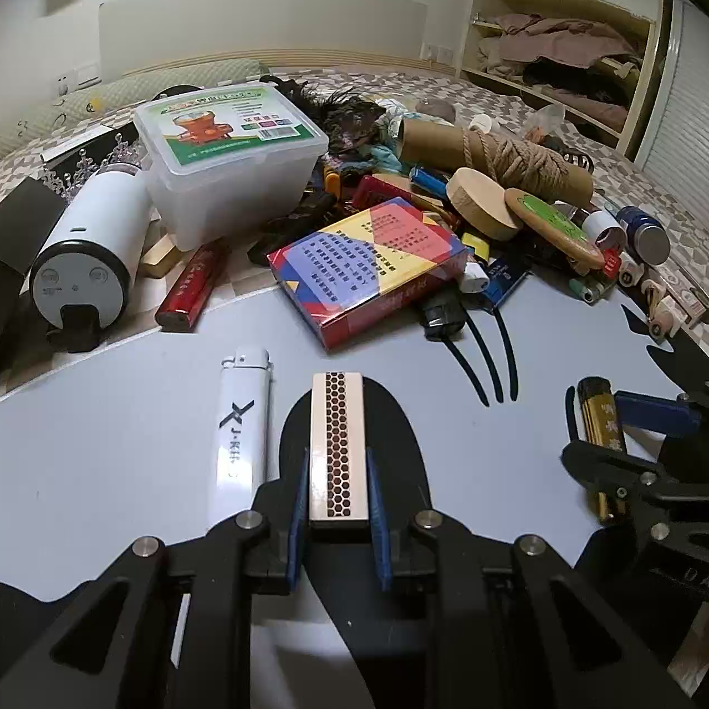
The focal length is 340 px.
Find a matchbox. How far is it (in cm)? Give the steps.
Position in the image: (339, 449)
Edge pixels: (310, 450), (366, 450)
Size in the image = 366 - 310 = 56 px
Actual size ≈ 1.8 cm
Depth = focal length * actual size / size in the image = 340 * 1.8 / 56 = 10.9 cm
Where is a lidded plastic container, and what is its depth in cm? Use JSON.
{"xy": [227, 155], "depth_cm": 14.2}
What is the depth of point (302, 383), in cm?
14.5
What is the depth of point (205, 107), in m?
0.15
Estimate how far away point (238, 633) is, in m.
0.04
